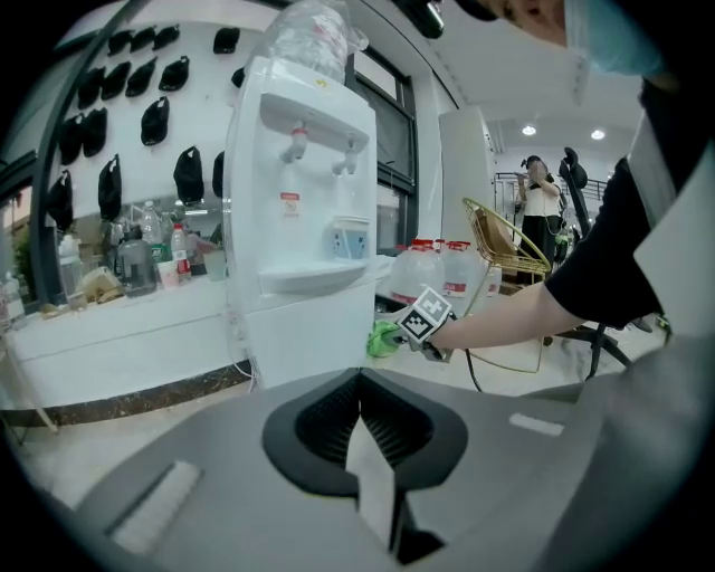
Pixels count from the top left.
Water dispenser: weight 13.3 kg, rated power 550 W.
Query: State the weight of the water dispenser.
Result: 13.3 kg
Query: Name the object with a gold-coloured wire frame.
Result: A chair
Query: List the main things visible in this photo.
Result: Water dispenser, black caps, bottles, chair, people, gripper
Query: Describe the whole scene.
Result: A grey gripper points into a bright indoor room where a white water dispenser stands near a window. Black caps hang on the wall to the left above a ledge crowded with bottles, and large clear jugs sit on the other side of the dispenser. A person in a black sleeve reaches in from the right with a patterned marker on the wrist, while someone else stands in the background.
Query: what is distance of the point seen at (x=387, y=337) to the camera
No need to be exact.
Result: 0.44m
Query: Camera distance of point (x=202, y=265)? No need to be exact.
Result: 0.59m
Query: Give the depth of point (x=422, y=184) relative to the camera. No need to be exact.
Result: 1.45m
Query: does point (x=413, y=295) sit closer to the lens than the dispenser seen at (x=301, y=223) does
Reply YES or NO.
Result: NO
